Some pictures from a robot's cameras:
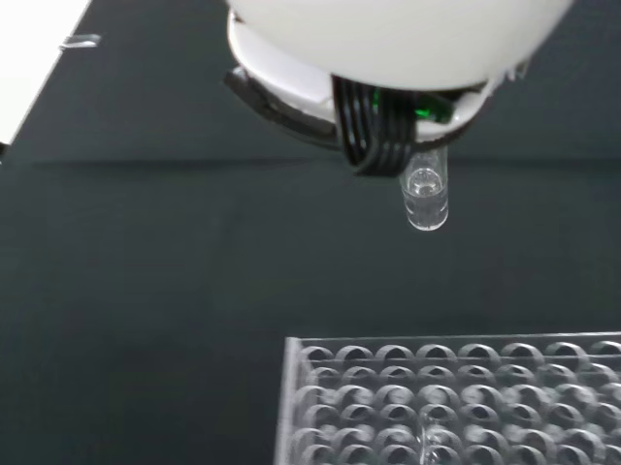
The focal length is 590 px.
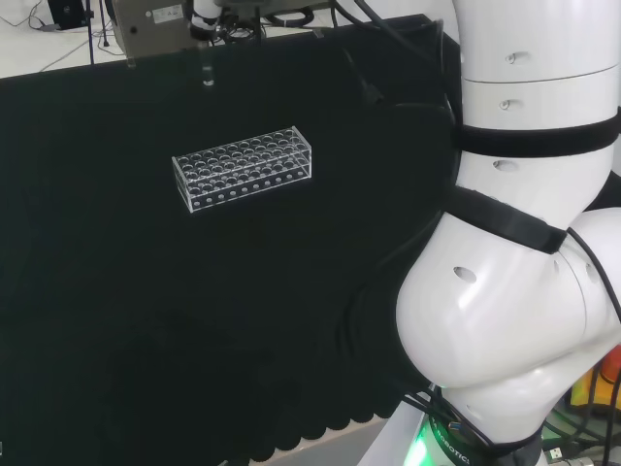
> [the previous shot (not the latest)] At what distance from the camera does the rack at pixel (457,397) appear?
38.7 centimeters.
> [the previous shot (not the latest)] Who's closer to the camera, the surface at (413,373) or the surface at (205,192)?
The surface at (413,373).
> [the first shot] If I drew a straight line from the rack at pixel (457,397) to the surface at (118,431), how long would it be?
23.8 centimeters.
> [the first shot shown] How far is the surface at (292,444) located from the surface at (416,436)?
8.5 centimeters.
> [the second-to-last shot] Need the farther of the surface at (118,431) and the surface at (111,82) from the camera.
The surface at (111,82).
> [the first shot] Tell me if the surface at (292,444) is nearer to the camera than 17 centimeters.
Nope.
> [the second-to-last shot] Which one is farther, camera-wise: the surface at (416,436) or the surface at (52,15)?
The surface at (52,15).
